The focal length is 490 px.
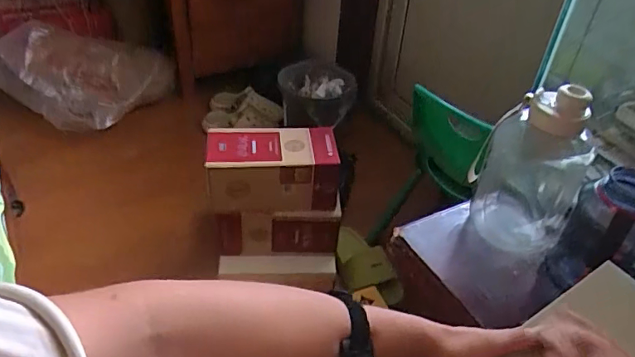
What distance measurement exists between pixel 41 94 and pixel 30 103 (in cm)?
4.4

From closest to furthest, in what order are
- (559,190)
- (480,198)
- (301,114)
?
(559,190) → (480,198) → (301,114)

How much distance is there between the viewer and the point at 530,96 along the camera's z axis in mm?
586

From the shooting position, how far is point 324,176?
39.58 inches

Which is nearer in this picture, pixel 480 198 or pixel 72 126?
pixel 480 198

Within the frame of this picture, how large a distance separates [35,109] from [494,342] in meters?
1.523

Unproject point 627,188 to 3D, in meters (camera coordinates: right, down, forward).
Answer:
(0.353, 0.011, 0.552)

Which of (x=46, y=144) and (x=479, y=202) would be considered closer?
(x=479, y=202)

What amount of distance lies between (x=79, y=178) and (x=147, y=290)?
1389mm

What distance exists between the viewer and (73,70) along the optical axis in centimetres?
161.4

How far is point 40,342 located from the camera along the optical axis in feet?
0.763

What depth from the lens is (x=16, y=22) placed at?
5.170 ft

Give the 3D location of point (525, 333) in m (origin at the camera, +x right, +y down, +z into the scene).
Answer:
(0.188, 0.139, 0.439)

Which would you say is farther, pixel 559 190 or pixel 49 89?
pixel 49 89

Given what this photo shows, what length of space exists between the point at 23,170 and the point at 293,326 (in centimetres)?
147.1

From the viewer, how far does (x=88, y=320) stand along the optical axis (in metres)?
0.259

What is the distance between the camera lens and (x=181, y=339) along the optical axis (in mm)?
276

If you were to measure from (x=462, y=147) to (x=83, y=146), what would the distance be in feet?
3.774

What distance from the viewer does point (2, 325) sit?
0.226 metres

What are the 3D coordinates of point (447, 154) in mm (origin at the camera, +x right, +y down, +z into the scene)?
(267, -50, 1004)

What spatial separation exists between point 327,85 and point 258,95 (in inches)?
11.53

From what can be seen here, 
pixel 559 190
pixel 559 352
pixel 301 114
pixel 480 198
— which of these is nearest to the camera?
pixel 559 352

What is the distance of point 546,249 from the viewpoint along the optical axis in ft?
2.148
